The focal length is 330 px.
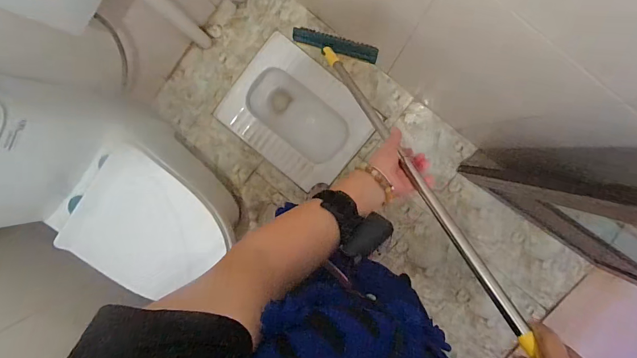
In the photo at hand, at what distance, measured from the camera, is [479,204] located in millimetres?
1259

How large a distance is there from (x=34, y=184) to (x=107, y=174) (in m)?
0.16

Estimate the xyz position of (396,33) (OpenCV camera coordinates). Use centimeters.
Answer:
(27.0, -50.1, 114.6)

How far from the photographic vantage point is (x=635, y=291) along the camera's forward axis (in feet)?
4.29

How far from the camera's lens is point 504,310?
0.39 meters

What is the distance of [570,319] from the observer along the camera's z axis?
57.50 inches

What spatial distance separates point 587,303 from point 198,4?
1.95 m

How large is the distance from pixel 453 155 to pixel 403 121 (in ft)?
0.74

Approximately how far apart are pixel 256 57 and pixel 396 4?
0.53m

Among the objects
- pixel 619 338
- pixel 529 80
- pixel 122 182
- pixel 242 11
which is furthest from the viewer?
pixel 619 338

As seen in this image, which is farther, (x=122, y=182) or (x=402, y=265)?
(x=402, y=265)

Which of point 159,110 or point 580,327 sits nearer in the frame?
point 159,110

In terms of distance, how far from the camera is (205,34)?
4.039ft

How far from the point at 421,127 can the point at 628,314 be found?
1134mm

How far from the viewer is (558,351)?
0.33 metres

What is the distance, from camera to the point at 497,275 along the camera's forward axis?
1.28 metres

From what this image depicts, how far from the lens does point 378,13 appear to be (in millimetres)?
1124

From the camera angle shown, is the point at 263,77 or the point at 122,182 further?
the point at 263,77

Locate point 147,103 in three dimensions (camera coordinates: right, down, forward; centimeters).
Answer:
(-62.6, -27.7, 121.3)

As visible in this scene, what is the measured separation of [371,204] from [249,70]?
989mm

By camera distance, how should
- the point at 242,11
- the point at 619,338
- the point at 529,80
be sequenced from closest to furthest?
the point at 529,80, the point at 242,11, the point at 619,338

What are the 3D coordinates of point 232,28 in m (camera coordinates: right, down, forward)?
(-0.320, -0.559, 1.236)

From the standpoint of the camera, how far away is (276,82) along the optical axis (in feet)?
4.32
